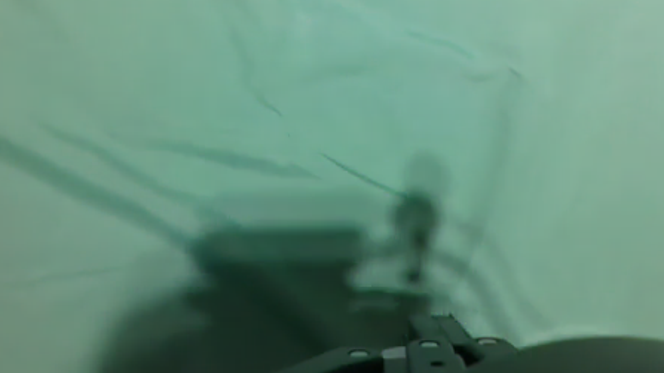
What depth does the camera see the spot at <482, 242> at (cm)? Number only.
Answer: 43
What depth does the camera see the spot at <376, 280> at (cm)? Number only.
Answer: 43
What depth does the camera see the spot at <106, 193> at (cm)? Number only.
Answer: 41
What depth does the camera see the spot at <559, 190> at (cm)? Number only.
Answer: 43
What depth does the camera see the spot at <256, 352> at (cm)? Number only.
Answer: 43
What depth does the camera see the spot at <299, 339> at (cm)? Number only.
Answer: 43
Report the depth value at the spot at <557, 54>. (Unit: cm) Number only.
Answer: 42
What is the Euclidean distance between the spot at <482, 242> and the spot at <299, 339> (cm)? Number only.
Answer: 13
